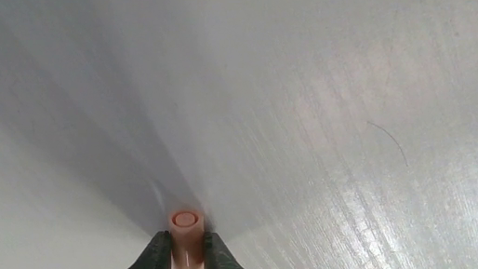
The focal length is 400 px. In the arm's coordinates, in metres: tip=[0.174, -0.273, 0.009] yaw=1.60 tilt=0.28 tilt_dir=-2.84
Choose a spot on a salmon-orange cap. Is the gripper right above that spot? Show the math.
Salmon-orange cap: pixel (187, 256)
Spot straight below the gripper: (187, 238)
Gap right in the picture ≈ 0.001 m
Gap up in the picture ≈ -0.001 m
Picture right, in the arm's axes = (cos(yaw), sin(yaw)) = (cos(1.60), sin(1.60)) = (-0.029, 1.000)
Picture up, in the arm's axes = (-sin(yaw), cos(yaw)) = (-1.000, -0.029)
Move = gap right · picture right + gap up · picture up = 0.001 · (-0.029, 1.000) + (-0.001) · (-1.000, -0.029) = (0.001, 0.001) m
Target = tip + move = (0.174, -0.273) + (0.001, 0.001) = (0.175, -0.272) m
Distance to move = √(0.001² + 0.001²) = 0.001 m
Lined up (within 0.02 m)? 0.001 < 0.02, so yes
